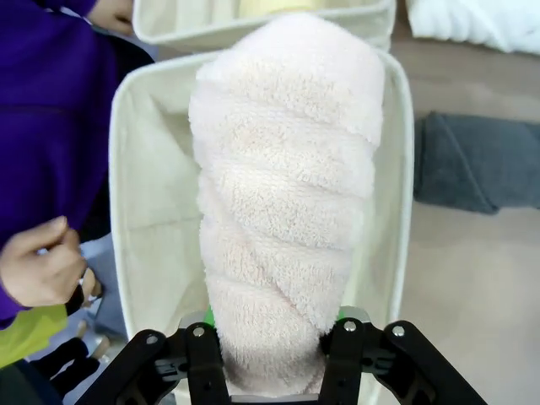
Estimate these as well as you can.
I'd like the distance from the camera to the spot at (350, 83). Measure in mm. 84 millimeters
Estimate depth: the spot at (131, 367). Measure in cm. 8.3 centimeters
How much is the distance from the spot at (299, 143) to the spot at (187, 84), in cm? 18.9 centimeters
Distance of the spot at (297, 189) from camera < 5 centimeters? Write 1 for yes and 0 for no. 0
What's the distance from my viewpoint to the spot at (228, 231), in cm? 9.6 centimeters
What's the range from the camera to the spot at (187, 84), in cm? 23.6 centimeters
